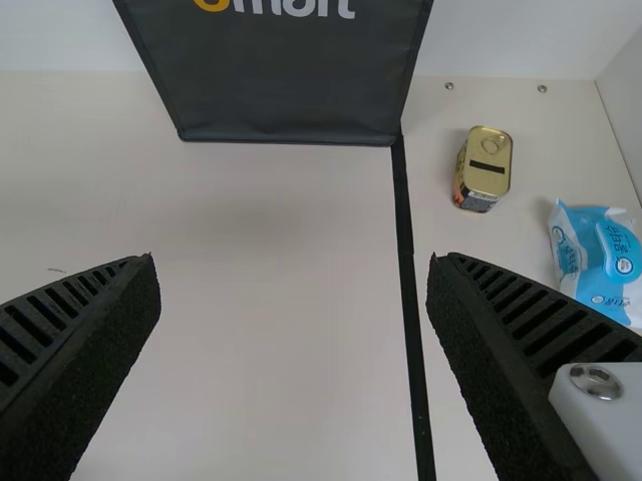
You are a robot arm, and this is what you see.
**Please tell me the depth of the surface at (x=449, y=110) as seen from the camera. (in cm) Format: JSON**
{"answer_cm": 56.7}

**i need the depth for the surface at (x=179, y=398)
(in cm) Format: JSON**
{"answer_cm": 40.1}

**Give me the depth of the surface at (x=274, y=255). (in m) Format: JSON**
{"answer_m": 0.469}

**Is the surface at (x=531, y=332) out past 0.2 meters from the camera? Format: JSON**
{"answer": false}

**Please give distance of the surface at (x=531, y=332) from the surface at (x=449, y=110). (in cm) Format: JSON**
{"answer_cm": 54.7}

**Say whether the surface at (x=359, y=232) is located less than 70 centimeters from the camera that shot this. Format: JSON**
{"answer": true}

